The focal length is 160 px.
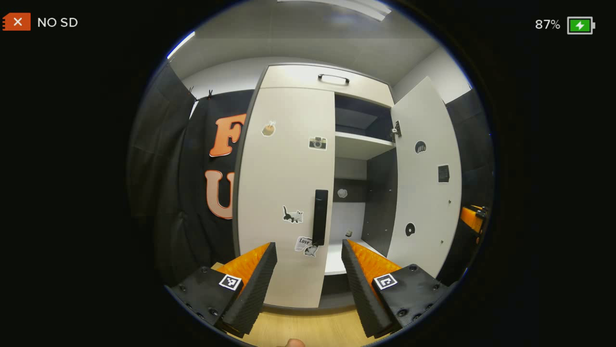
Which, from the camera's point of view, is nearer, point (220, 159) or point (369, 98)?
point (369, 98)

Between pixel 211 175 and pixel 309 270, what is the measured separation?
0.933 meters

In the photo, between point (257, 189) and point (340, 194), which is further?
point (340, 194)

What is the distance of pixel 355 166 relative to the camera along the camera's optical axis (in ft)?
2.234

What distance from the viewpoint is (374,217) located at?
0.574m

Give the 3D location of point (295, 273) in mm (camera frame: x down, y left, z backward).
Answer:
(307, 31, -344)

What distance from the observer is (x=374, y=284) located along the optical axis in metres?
0.064

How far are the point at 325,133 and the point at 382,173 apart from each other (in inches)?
12.52

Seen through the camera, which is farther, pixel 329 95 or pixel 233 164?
pixel 233 164

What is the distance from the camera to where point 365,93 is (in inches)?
16.88

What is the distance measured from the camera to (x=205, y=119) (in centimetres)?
96.4

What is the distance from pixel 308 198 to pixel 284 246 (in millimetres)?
156

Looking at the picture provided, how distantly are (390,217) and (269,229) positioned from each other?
0.402 metres

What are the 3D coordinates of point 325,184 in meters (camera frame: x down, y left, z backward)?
(0.027, -0.045, -0.373)

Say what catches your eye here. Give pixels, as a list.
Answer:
- light wood floor [308,327]

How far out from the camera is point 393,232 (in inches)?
16.63

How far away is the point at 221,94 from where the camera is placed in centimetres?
100.4

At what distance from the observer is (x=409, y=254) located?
1.009ft
